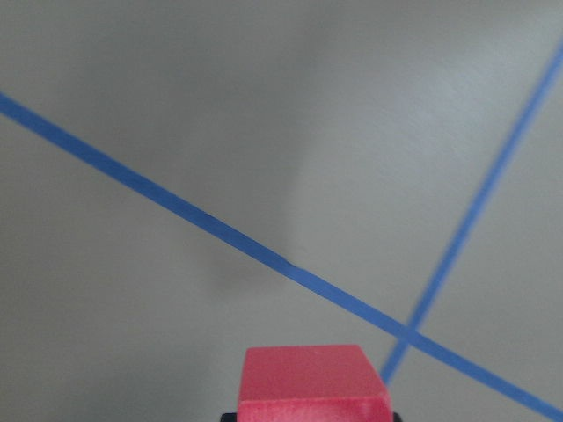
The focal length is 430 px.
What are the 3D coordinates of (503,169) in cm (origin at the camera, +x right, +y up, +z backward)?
(12.9, 2.9, -30.2)

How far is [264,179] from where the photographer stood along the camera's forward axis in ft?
0.88

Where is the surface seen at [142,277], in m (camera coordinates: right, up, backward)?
(-0.105, -0.039, -0.256)

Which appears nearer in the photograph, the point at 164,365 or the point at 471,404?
the point at 164,365

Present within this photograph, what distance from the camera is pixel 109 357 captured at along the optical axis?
0.833ft

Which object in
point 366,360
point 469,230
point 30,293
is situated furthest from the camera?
point 469,230

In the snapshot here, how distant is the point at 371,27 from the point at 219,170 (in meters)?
0.13

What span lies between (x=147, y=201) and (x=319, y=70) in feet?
0.44

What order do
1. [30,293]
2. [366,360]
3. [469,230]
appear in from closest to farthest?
[366,360]
[30,293]
[469,230]

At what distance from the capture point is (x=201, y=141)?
0.26 metres

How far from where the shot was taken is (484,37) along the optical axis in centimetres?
29.5

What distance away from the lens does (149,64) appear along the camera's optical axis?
0.25 metres

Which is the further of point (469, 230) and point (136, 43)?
point (469, 230)

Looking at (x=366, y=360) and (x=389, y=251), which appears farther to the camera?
(x=389, y=251)

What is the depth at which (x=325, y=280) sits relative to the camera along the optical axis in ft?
0.91

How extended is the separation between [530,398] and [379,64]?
0.853 ft

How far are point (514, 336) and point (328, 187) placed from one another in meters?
0.17

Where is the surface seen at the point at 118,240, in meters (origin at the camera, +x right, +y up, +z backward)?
(-0.118, -0.017, -0.253)

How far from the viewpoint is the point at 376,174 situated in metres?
0.28

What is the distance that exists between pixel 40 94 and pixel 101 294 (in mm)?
119

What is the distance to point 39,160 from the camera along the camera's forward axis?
243 mm

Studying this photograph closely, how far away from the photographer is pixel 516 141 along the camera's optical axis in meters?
0.30

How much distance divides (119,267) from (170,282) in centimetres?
3.0
